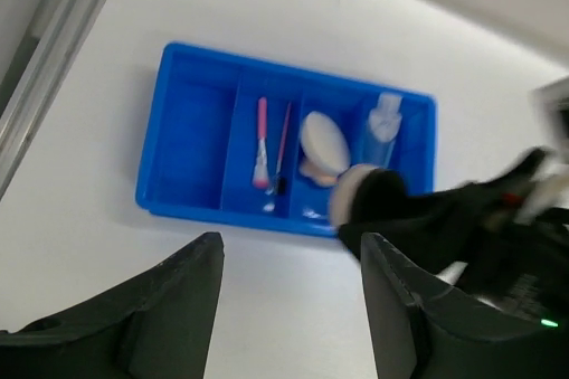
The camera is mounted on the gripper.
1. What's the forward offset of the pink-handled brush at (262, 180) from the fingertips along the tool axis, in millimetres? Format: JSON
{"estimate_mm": 292}
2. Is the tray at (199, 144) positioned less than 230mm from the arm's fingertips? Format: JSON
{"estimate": false}
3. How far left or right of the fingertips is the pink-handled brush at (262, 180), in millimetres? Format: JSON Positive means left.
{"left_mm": 51}
